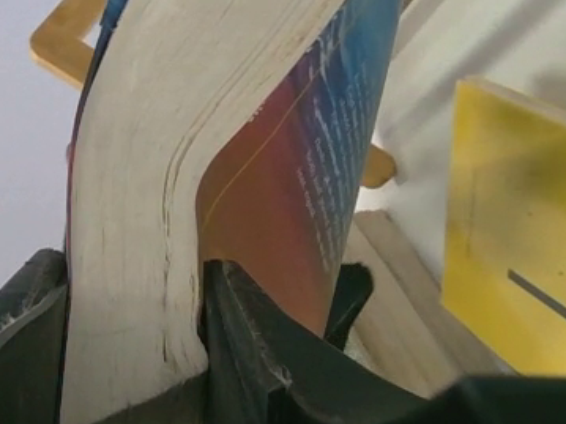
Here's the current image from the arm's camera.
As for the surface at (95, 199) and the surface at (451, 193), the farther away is the surface at (451, 193).
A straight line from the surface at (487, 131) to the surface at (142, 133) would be 26.8 cm long.
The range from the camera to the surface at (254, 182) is 14.2 cm.
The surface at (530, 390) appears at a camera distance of 3.7 cm.
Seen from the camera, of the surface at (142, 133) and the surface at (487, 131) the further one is the surface at (487, 131).
